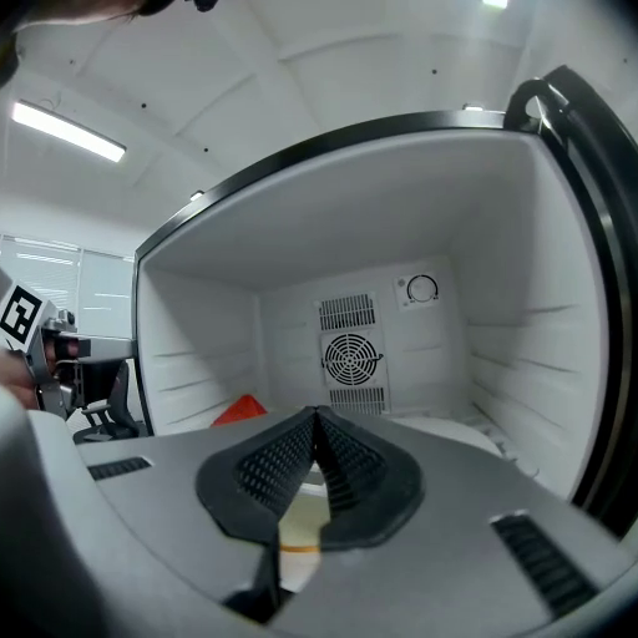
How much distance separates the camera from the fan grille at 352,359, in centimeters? Around 28.9 centimeters
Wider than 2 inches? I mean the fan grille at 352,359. Yes
